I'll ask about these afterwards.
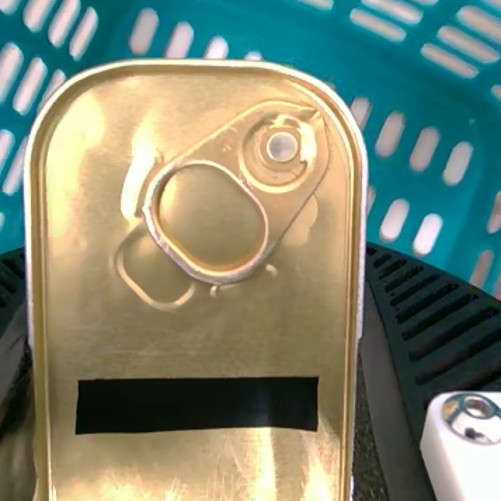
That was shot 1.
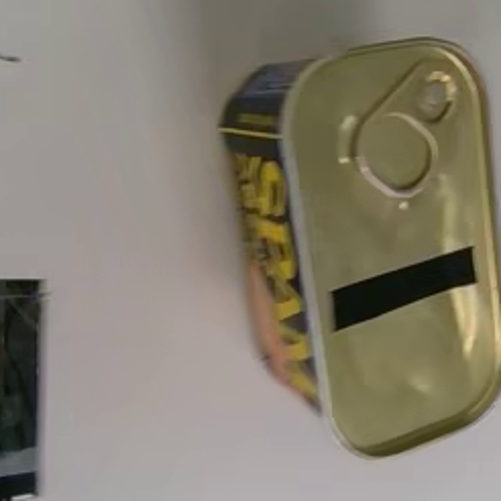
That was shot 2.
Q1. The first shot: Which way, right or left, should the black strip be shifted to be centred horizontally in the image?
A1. right

